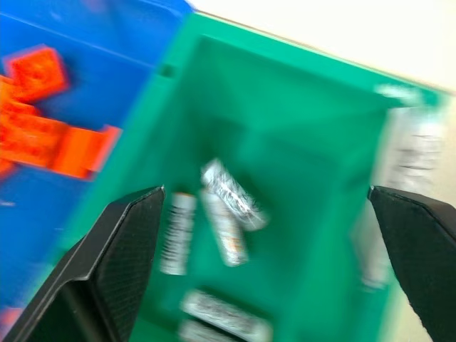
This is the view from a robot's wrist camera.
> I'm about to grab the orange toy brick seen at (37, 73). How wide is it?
About 3.3 centimeters, judging by the image.
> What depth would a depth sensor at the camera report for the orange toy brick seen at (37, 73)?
I'd estimate 19.3 centimeters.
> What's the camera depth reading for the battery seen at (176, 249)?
I'd estimate 16.0 centimeters.
